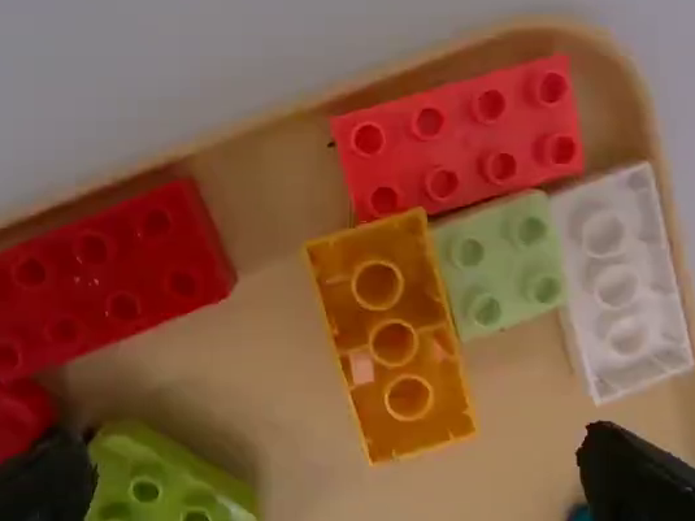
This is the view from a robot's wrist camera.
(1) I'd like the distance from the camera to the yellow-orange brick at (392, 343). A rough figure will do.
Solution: Roughly 13 cm from the viewpoint.
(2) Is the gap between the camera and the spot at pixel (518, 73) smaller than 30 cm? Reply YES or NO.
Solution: YES.
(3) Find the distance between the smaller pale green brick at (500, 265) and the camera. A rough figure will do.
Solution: 14 cm.
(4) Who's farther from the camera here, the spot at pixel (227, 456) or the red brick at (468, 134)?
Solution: Looks like the spot at pixel (227, 456).
